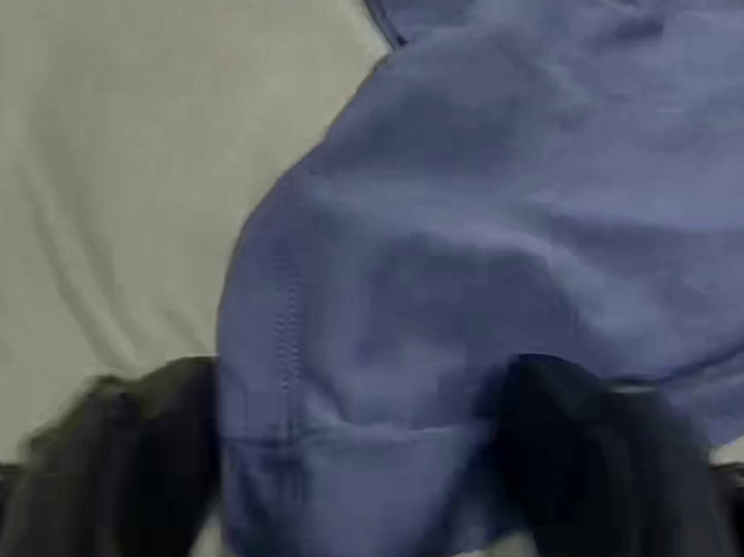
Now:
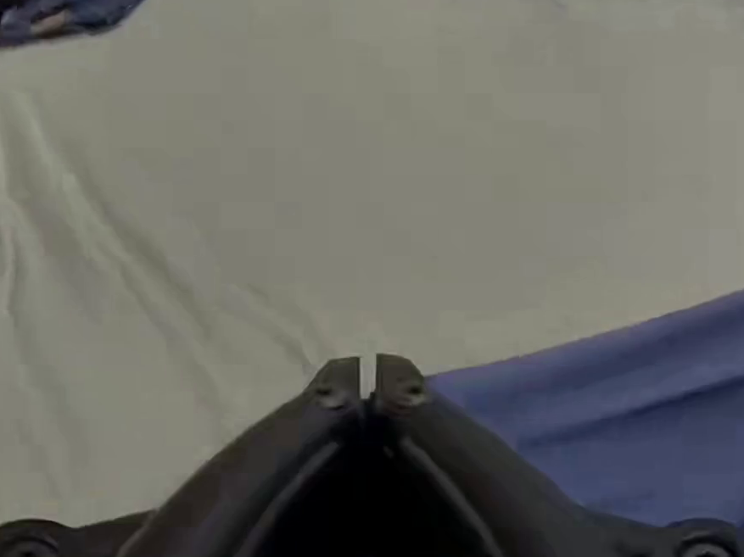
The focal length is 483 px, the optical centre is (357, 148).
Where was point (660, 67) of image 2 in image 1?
out of view
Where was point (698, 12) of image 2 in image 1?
out of view
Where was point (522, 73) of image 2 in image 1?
out of view
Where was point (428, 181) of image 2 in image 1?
out of view
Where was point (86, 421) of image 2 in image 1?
out of view
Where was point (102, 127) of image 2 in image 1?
out of view
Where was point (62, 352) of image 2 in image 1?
out of view
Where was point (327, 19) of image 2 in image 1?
out of view
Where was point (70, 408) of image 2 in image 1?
out of view
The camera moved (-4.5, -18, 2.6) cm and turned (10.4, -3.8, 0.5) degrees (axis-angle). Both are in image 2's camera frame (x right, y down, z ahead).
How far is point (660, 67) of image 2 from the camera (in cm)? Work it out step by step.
In image 1: out of view, so can't triangulate
Estimated depth ≈ 48.1 cm
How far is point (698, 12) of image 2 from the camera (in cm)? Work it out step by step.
In image 1: out of view, so can't triangulate
Estimated depth ≈ 61.0 cm
